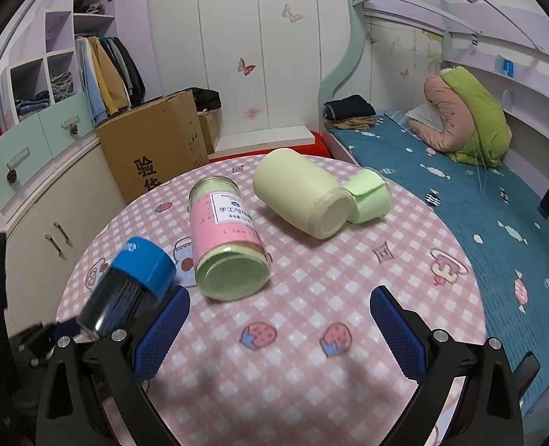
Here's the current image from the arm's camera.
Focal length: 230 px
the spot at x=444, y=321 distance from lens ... 15 cm
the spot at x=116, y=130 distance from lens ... 79 cm
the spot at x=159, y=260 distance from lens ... 19 cm
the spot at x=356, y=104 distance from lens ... 128 cm
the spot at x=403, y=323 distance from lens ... 7 cm
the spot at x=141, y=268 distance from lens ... 18 cm
